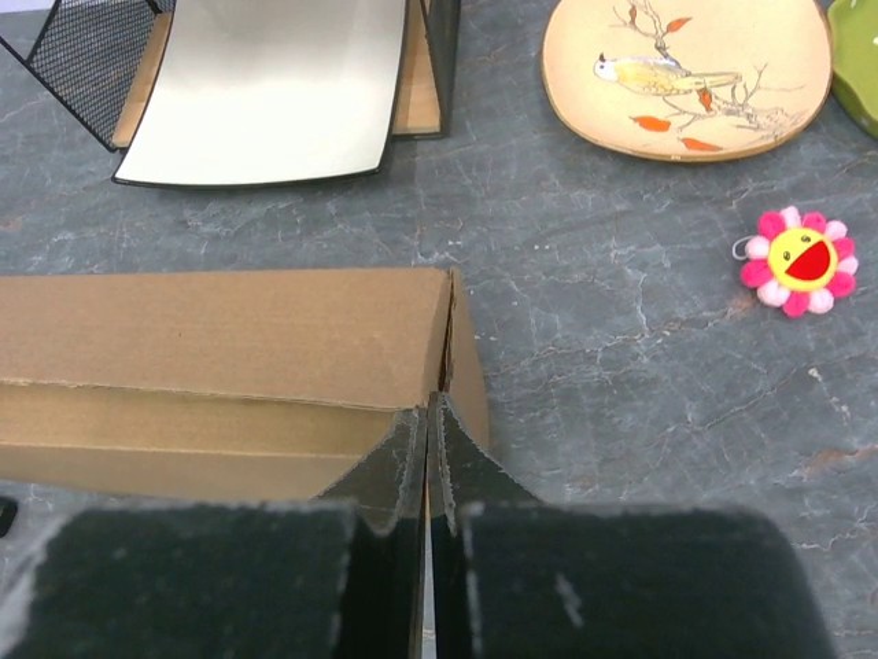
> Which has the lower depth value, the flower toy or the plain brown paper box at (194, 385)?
plain brown paper box
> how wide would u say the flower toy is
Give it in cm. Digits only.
6.9
